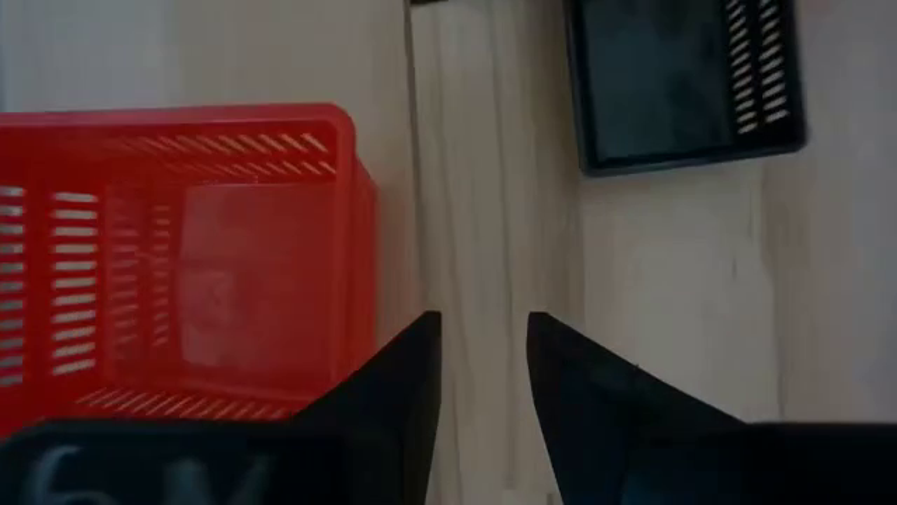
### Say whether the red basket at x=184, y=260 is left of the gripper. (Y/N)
Y

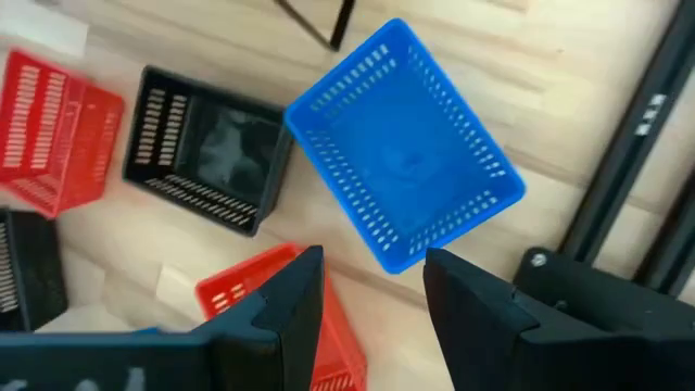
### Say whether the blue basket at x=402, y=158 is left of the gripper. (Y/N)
N

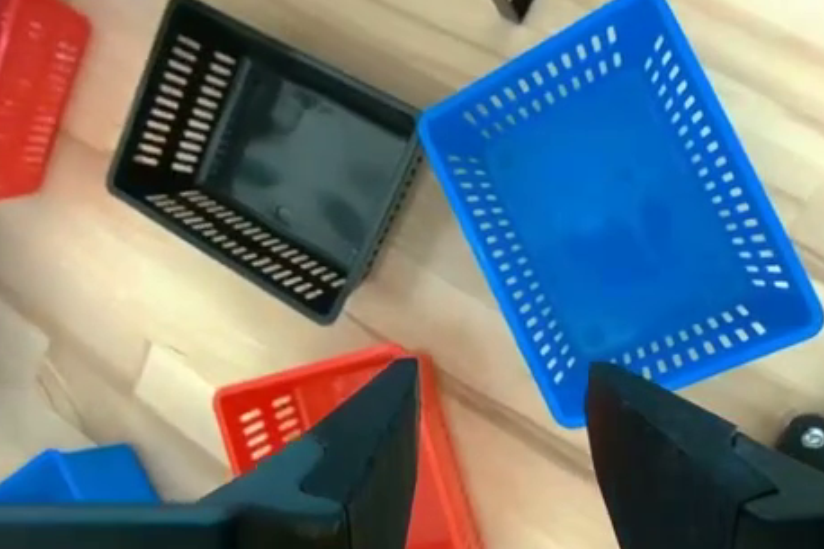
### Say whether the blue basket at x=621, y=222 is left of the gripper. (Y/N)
N

